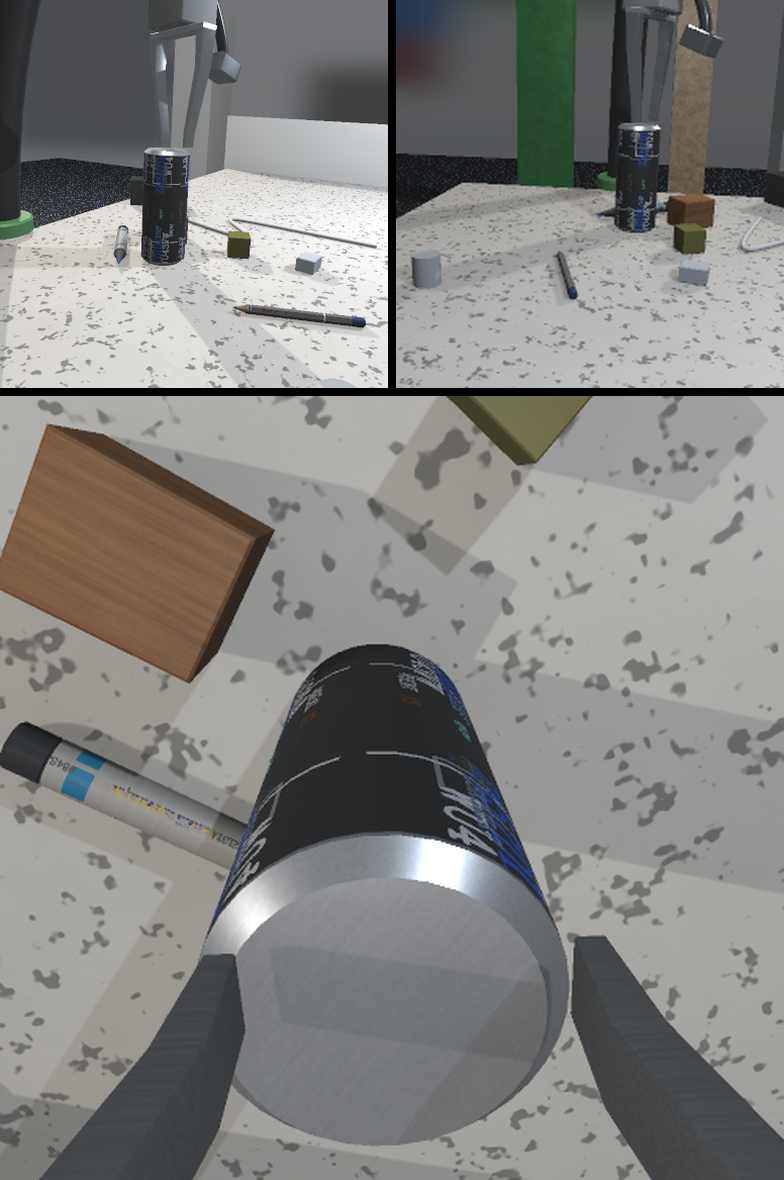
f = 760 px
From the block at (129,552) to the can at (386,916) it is 11.7 cm.
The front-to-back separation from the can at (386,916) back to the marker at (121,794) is 12.1 cm.
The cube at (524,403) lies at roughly 17.2 cm from the camera.
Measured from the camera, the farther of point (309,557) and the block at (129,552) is point (309,557).
